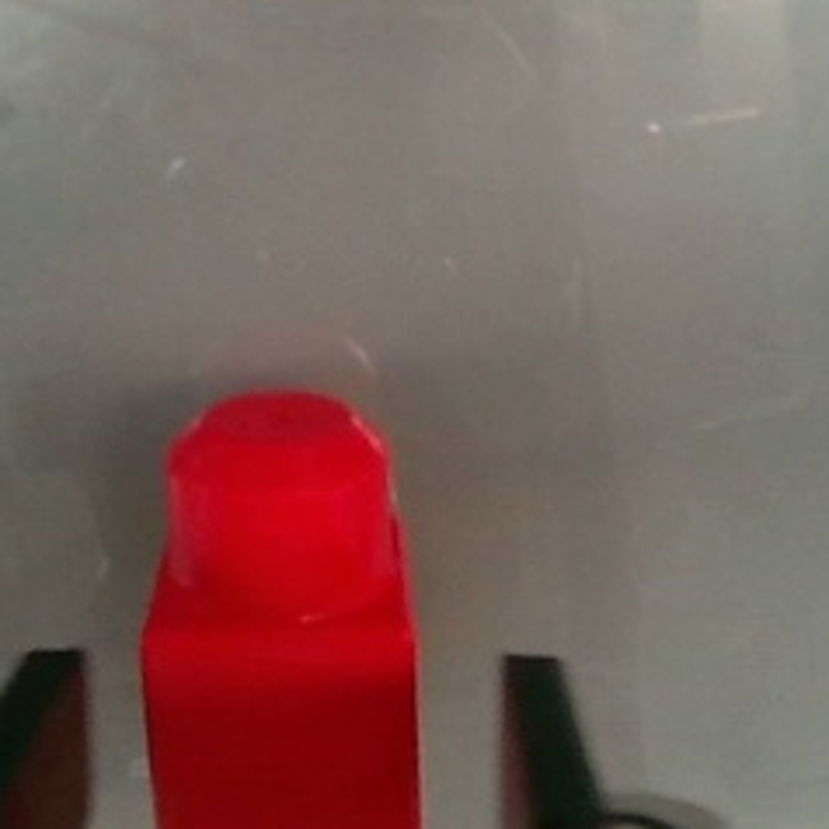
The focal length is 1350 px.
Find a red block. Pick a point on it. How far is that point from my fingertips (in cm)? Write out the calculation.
Where the fingertips would meet: at (288, 779), depth ≈ 16.4 cm
Red block: at (283, 691), depth ≈ 14.9 cm
Ahead = object depth - fingertip depth = 14.9 - 16.4 = -1.5 cm
Right of the fingertips ≈ 0.0 cm
Down from the fingertips ≈ -1.5 cm
Distance = √(ahead² + right² + down²) = √((-1.5)² + 0.0² + (-1.5)²) = 2.1 cm
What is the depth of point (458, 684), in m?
0.191
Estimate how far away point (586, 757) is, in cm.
13.3
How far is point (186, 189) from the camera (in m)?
0.172
